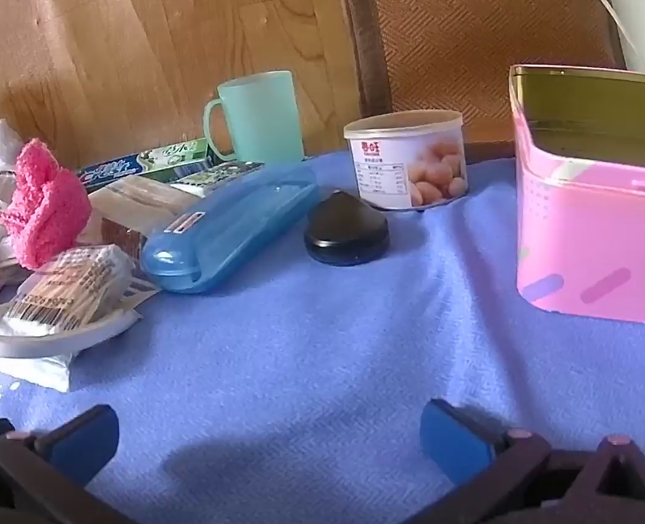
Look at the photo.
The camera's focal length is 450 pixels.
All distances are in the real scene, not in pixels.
The spot at pixel 306,399 and the spot at pixel 40,307 are 6 in apart.
In terms of distance to the camera, between the spot at pixel 124,236 and the spot at pixel 66,23 the larger belongs to the spot at pixel 66,23.
Looking at the spot at pixel 145,259 and the spot at pixel 40,307, the camera sits closer to the spot at pixel 40,307.
Judging by eye, the spot at pixel 306,399 is 7 in from the camera.
The spot at pixel 611,57 and the spot at pixel 530,474 differ in depth, and the closer of them is the spot at pixel 530,474.
